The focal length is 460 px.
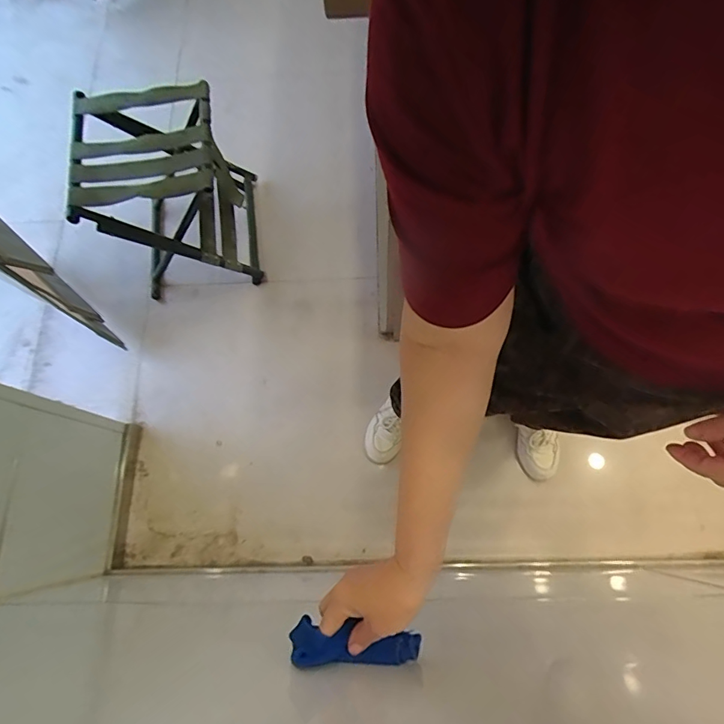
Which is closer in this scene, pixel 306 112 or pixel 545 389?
pixel 545 389

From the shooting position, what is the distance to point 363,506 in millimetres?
1103

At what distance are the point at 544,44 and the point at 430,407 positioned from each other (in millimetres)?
257

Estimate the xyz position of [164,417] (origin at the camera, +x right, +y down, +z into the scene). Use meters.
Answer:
(-0.496, 0.140, 1.150)

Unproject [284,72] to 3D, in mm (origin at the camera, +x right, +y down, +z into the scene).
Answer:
(-252, -947, 1496)

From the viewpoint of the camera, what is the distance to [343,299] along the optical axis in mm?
1211

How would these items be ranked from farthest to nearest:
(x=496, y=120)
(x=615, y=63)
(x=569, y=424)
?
(x=569, y=424)
(x=496, y=120)
(x=615, y=63)

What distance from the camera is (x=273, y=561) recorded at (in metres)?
1.055

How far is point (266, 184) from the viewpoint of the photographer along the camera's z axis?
4.481ft

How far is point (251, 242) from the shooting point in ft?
4.005

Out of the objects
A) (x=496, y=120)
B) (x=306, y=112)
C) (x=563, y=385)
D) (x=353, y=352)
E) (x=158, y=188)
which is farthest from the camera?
(x=306, y=112)

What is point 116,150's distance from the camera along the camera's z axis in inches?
39.41

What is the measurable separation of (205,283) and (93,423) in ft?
1.455

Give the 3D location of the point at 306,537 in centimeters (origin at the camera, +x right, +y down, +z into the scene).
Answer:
(-13.0, 41.3, 107.5)

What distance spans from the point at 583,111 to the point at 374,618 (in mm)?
390

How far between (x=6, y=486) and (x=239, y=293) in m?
0.641

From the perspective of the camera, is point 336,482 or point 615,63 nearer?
point 615,63

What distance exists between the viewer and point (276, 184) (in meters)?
1.394

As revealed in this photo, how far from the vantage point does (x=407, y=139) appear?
224 millimetres

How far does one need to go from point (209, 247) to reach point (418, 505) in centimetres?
94.7

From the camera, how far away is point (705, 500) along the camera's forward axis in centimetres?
104.5

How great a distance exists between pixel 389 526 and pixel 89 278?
96.5 centimetres

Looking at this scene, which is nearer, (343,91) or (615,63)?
(615,63)
